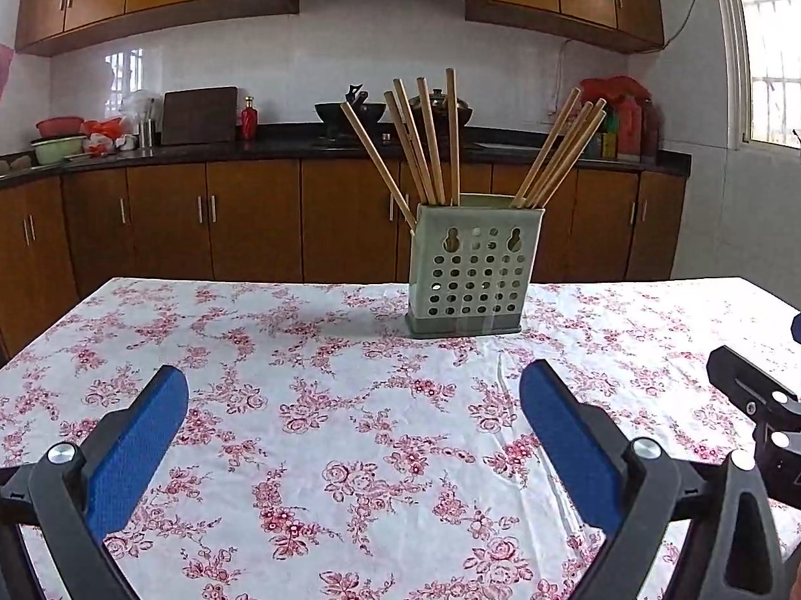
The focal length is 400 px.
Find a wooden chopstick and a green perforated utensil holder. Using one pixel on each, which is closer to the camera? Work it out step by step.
Wooden chopstick: pixel (389, 98), depth ≈ 30.8 cm
Green perforated utensil holder: pixel (472, 255), depth ≈ 38.7 cm
Compare the depths: 30.8 < 38.7
Closer to the camera: wooden chopstick
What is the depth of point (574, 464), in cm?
7.3
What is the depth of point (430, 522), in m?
0.194
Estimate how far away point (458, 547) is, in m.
0.174
